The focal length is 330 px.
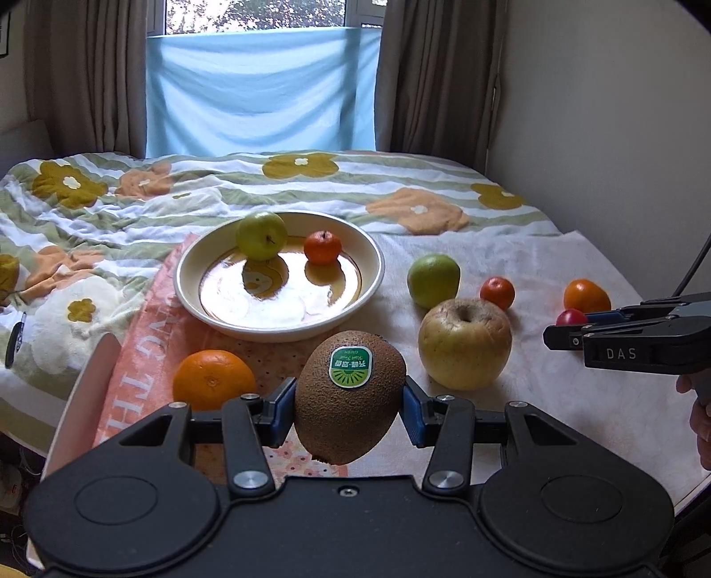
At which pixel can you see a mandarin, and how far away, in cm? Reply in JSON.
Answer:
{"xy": [323, 246], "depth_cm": 33.2}

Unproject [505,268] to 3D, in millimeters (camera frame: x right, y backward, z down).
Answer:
(196, -380, -51)

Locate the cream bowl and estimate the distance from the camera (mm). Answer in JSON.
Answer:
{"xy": [371, 291], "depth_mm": 273}

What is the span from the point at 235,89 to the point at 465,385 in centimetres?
158.6

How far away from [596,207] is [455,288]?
96.4cm

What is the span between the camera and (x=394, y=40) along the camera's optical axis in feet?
3.49

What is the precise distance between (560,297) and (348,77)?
146.1cm

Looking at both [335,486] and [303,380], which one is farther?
[303,380]

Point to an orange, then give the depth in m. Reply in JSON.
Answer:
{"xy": [213, 384], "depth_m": 0.188}

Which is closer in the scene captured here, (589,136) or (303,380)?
(303,380)

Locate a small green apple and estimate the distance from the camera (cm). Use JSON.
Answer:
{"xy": [261, 234], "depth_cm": 31.9}

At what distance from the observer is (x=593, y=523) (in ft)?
0.13

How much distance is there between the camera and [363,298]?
0.27m

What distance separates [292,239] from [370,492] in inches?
13.69

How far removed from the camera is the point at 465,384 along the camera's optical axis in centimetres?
22.2

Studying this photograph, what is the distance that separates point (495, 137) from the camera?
4.275 ft

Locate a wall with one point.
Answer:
[622, 111]

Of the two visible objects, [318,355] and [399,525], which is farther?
[318,355]

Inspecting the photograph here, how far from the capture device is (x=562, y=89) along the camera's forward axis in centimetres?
82.4

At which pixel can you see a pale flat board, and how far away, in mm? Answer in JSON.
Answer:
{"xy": [84, 396], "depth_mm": 176}

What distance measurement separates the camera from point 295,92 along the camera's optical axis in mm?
1297

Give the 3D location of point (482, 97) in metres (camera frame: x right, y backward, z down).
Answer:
(0.627, -1.230, -0.993)

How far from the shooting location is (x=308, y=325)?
240 mm
